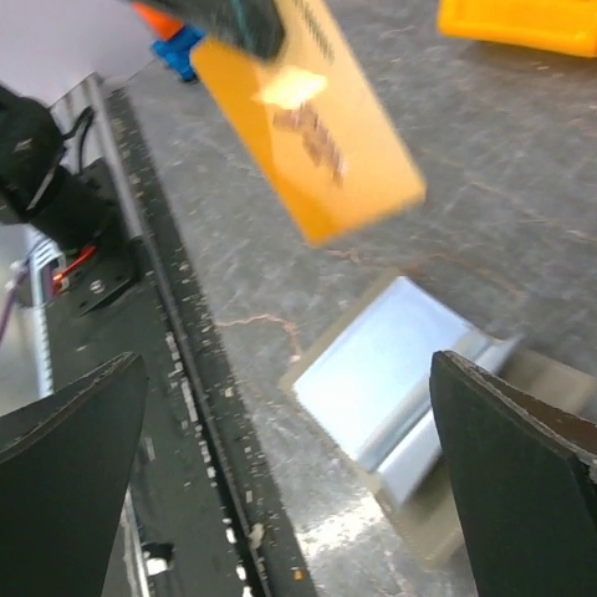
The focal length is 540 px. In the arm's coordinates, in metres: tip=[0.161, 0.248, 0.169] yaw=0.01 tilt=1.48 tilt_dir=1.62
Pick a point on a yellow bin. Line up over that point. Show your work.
Yellow bin: at (556, 25)
Where the gripper would land: (429, 492)
Offset right in the picture ≈ 0.129 m
Offset up in the picture ≈ 0.254 m
Picture right, in the arm's axes = (cos(yaw), sin(yaw)) = (cos(0.01), sin(0.01)) = (1.000, 0.010)
Picture up, in the arm's axes = (-sin(yaw), cos(yaw)) = (-0.010, 1.000)
Move = offset right * picture right + offset up * picture up = 0.129 * (1.000, 0.010) + 0.254 * (-0.010, 1.000) = (0.126, 0.255) m
Target = tip + move = (0.161, 0.248) + (0.126, 0.255) = (0.287, 0.503) m
Distance to move = sqrt(0.126^2 + 0.255^2) = 0.284 m
Lined up already (within 0.02 m)? 0.284 >= 0.02, so no
